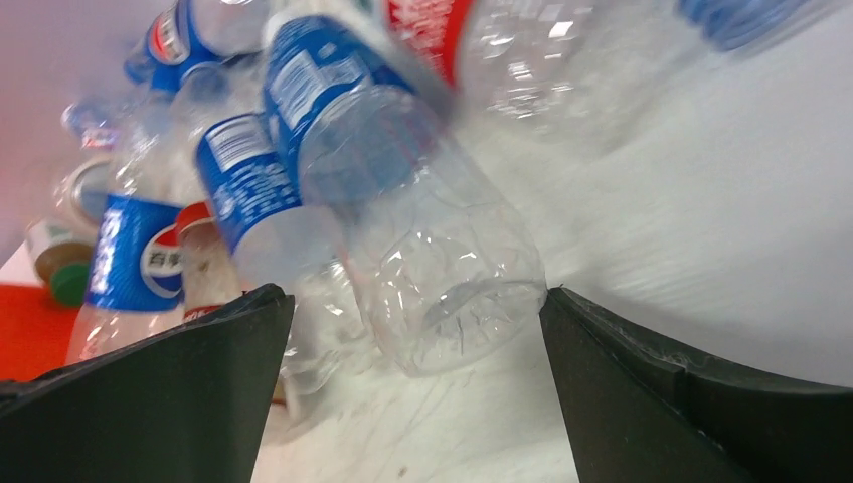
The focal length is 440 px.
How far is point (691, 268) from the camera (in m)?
0.145
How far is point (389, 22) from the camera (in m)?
0.162
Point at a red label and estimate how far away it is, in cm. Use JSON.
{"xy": [424, 20], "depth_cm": 15.2}
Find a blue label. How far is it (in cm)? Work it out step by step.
Location: (134, 276)
Edge pixels: (131, 310), (148, 201)
Size in the image = √((148 - 131)² + (310 - 201)²) = 110 px
True size ≈ 7.4 cm
Distance = focal length × true size / size in the image = 440 × 7.4 / 110 = 29.6 cm
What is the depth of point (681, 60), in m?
0.154
